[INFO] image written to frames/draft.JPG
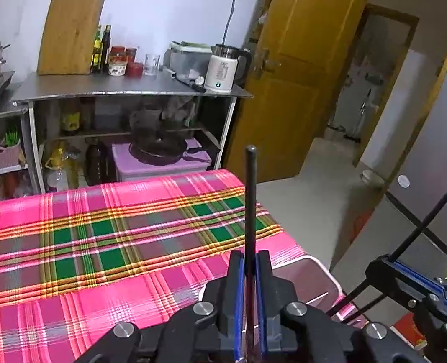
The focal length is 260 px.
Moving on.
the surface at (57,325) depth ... 25 cm.
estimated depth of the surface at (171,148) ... 137 cm.
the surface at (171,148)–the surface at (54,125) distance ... 69 cm.
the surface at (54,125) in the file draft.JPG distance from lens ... 116 cm.
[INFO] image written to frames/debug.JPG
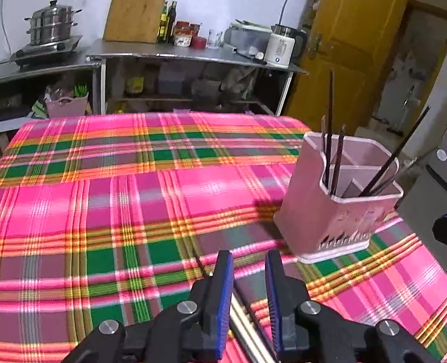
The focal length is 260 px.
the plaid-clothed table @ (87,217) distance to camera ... 31 cm.
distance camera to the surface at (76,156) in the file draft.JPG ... 137 cm.
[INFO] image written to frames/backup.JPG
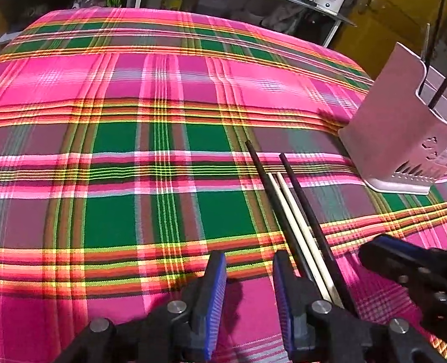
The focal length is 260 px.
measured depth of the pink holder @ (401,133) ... 20 cm.
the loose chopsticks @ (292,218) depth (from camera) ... 19 cm.
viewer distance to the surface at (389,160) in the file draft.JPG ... 249 cm.
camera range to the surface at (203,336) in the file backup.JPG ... 7 cm.
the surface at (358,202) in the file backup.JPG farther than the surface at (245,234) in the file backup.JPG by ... 5 cm.
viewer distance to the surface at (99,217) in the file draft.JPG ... 44 cm.
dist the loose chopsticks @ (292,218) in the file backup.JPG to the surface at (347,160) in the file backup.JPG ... 12 cm.
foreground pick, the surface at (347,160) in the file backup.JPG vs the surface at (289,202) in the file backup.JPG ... The surface at (289,202) in the file backup.JPG.
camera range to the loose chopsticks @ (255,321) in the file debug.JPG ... 24 cm.
